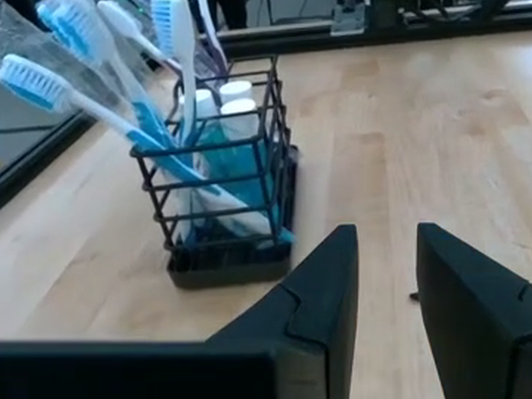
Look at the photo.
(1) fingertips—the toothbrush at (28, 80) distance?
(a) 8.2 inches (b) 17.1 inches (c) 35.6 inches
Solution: a
